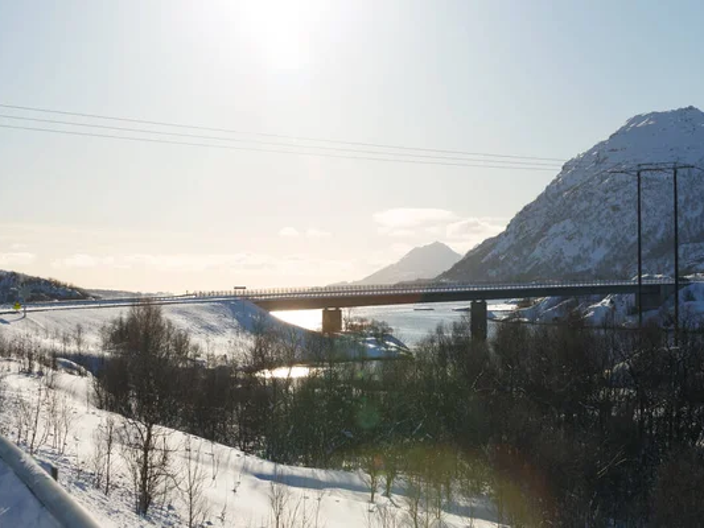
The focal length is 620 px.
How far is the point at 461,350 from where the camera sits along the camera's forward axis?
182 feet

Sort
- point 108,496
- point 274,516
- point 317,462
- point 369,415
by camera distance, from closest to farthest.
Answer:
point 108,496 < point 274,516 < point 317,462 < point 369,415

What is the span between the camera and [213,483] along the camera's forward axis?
18.7 m

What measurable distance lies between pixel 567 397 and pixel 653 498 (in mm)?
14414

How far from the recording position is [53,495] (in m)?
6.95

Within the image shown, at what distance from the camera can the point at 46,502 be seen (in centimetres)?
696

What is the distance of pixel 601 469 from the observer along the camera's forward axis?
33112 millimetres

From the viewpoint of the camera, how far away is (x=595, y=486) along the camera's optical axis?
33.0 meters

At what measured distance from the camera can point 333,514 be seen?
61.6 ft

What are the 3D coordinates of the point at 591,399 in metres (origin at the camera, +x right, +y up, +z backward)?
(16.58, -9.41, -43.49)

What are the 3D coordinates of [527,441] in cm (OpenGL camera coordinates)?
(986, -999, -3509)

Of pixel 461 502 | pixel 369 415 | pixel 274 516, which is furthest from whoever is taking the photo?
pixel 369 415

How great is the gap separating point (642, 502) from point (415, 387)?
1731 cm

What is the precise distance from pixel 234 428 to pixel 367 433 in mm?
10865

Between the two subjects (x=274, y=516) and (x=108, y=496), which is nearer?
(x=108, y=496)

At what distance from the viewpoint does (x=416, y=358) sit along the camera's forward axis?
54.7 metres

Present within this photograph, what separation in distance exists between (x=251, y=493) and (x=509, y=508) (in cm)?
1392

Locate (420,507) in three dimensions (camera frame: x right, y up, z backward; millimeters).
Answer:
(2672, -9503, -24234)

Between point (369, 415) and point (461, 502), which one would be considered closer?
point (461, 502)

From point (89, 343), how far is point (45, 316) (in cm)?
1063

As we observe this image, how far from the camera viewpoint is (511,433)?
36.1 metres

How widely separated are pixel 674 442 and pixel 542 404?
9.00 m

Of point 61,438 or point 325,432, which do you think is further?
point 325,432
